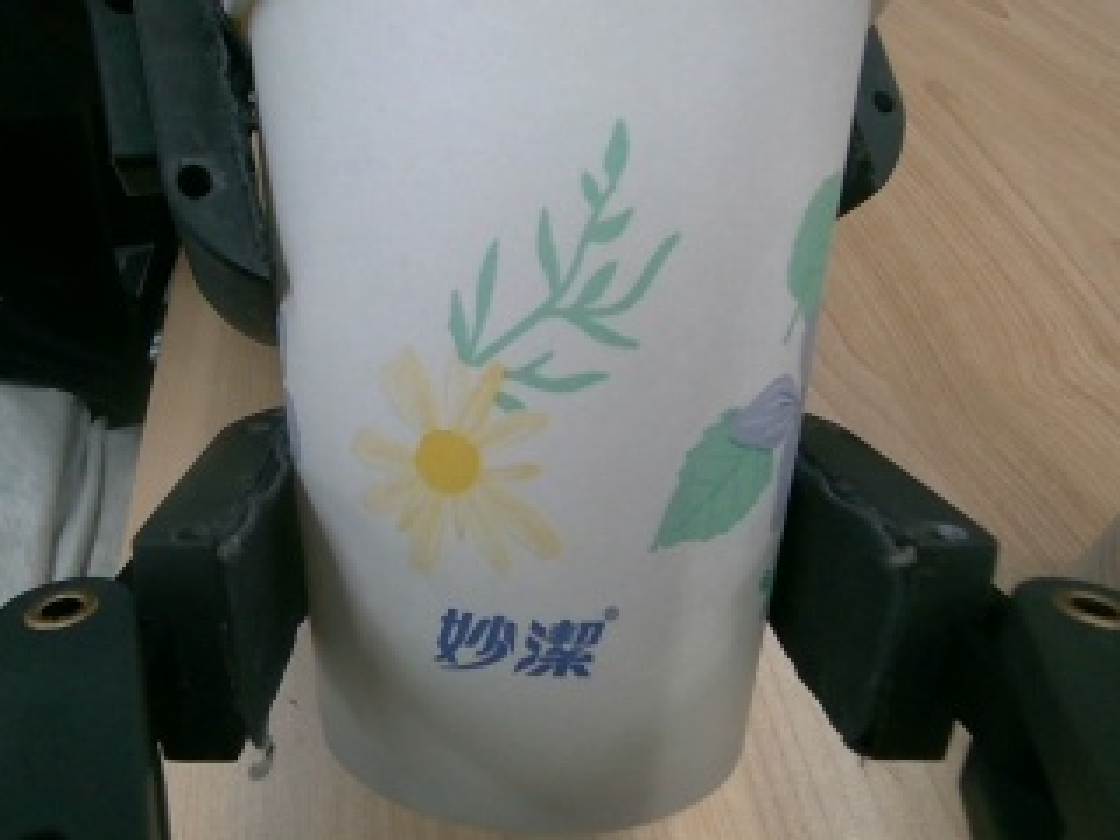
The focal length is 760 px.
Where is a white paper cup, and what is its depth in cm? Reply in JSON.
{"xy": [554, 162], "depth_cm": 6.2}
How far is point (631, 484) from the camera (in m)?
0.07
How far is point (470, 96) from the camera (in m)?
0.06
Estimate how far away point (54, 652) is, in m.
0.06
